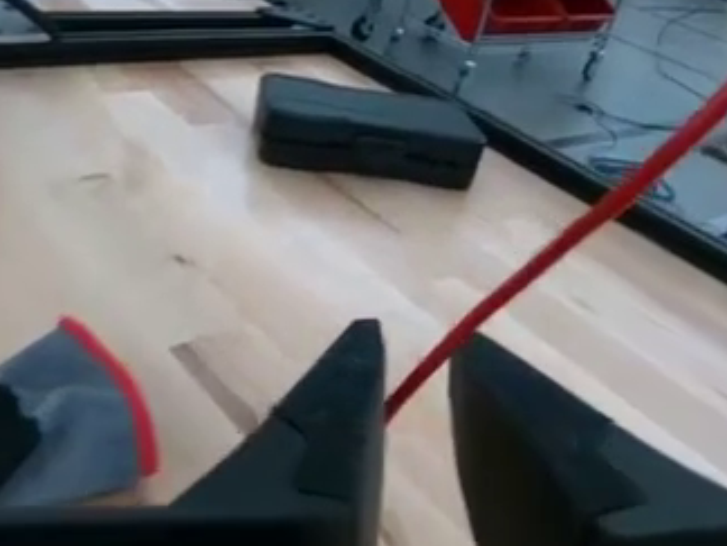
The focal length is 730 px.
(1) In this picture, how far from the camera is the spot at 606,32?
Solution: Its depth is about 153.8in.
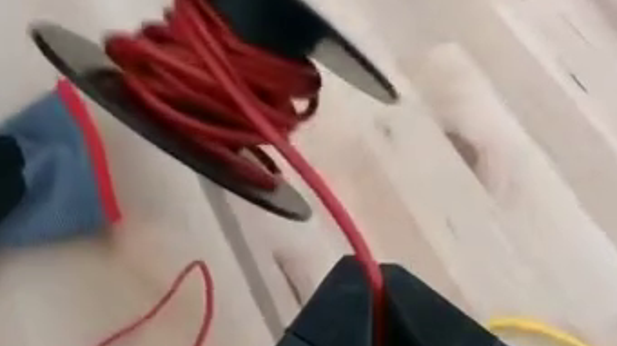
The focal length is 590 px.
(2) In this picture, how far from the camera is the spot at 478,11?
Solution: Its depth is about 14.6in.
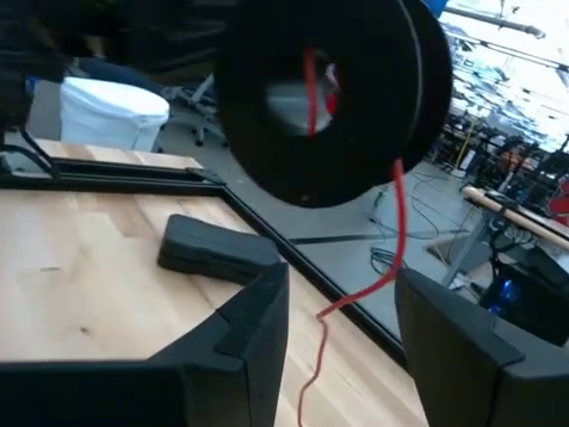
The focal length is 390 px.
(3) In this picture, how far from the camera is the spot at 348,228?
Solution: Its depth is about 121.5in.
